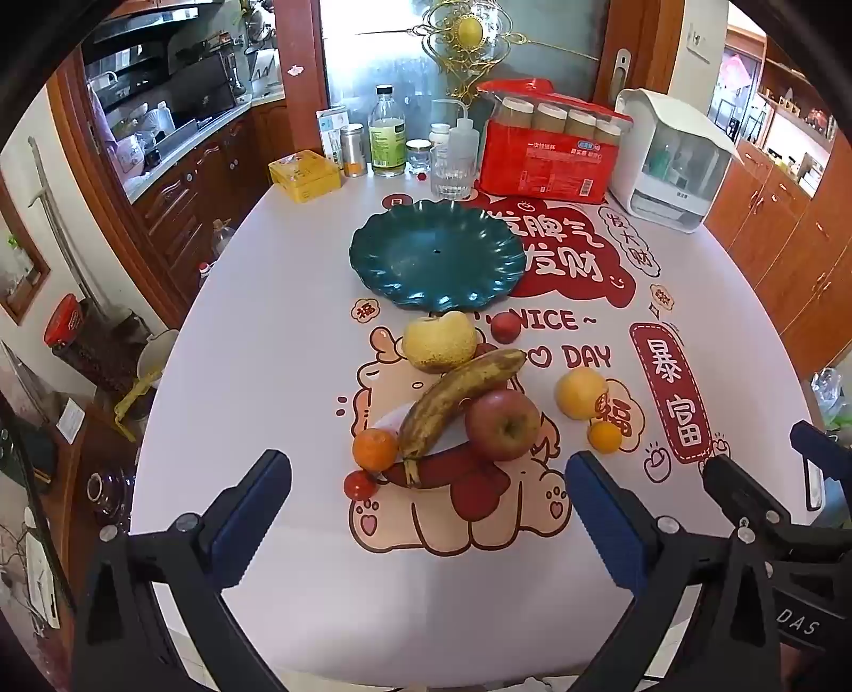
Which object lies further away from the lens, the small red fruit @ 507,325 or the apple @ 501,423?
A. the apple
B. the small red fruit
B
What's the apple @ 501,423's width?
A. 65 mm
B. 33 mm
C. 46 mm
A
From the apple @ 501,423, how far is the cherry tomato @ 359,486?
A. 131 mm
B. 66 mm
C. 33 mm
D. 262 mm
A
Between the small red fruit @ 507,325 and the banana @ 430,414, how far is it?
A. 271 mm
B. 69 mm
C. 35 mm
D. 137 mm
D
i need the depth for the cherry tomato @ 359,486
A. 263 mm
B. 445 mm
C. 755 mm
A
